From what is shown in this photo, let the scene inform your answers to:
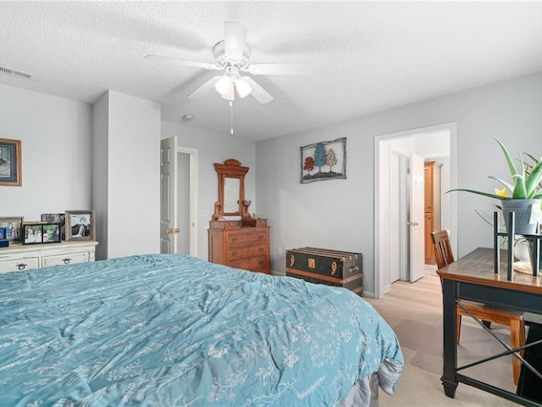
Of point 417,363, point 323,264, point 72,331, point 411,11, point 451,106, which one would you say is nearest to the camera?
point 72,331

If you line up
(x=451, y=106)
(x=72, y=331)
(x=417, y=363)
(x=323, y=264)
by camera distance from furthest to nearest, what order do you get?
(x=323, y=264)
(x=451, y=106)
(x=417, y=363)
(x=72, y=331)

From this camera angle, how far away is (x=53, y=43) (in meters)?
2.10

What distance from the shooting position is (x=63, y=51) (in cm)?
221

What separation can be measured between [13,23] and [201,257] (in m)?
3.47

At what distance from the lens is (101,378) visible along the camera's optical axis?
0.78m

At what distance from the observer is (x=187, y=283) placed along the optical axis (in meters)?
1.66

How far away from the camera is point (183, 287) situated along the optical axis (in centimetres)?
159

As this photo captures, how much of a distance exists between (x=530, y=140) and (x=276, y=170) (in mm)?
3356

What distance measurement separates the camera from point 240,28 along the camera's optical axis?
1733mm

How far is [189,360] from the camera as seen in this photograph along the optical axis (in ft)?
2.84

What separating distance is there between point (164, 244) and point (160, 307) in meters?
2.81

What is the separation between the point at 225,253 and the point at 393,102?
10.3ft

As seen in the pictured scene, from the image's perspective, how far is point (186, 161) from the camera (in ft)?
16.1

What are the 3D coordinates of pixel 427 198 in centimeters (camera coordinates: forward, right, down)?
(607, 328, -11)

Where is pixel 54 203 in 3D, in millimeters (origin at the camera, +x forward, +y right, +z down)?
(3082, -2429, 5)

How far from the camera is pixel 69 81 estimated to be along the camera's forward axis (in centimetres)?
273

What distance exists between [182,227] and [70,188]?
1.95 m

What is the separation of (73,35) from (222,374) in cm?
247

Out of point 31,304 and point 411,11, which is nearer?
point 31,304

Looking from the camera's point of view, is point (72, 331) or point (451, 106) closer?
point (72, 331)

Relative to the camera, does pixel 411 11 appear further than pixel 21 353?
Yes

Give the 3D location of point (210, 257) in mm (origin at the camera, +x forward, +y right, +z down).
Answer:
(4647, -1012, 893)
